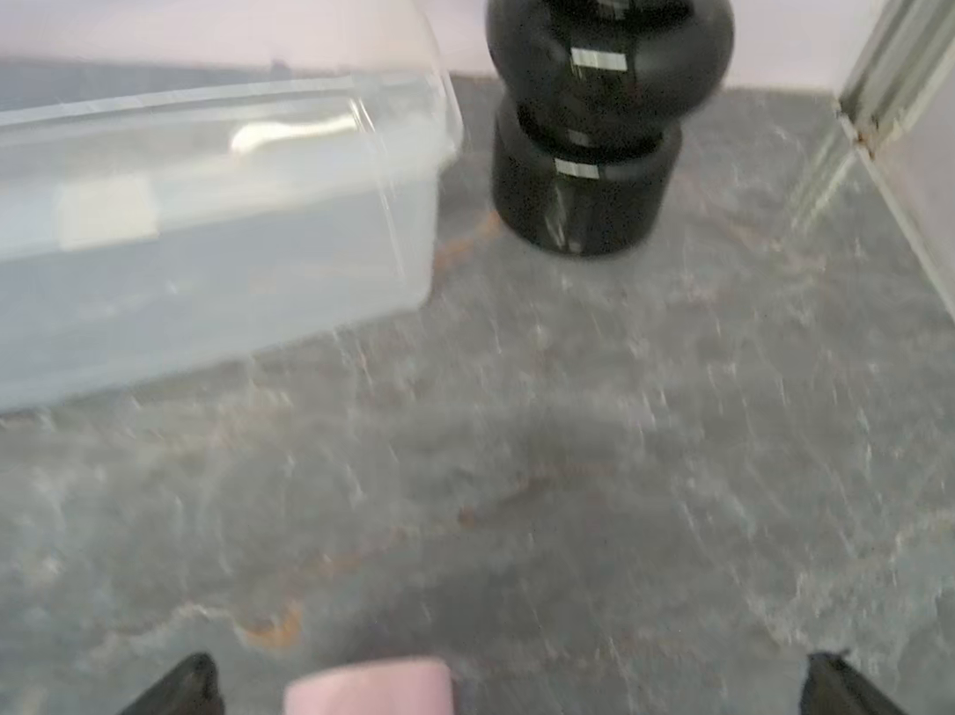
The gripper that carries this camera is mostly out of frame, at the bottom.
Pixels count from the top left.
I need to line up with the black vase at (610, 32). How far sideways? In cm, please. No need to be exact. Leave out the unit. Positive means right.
+4
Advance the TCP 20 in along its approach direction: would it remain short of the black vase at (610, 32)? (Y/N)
N
